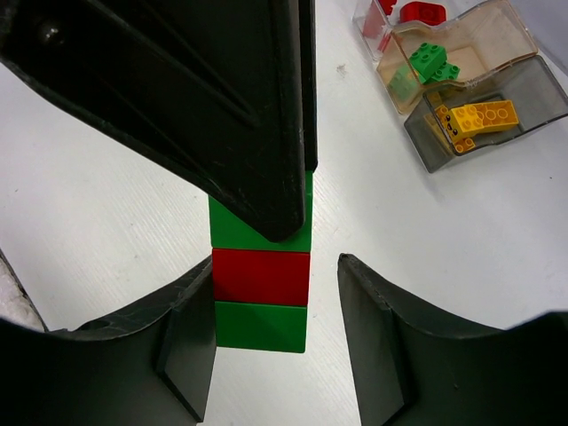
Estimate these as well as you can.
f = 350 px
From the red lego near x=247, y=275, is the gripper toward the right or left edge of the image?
right

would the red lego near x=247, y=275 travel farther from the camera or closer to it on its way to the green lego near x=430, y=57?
farther

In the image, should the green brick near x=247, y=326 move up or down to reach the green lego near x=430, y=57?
up

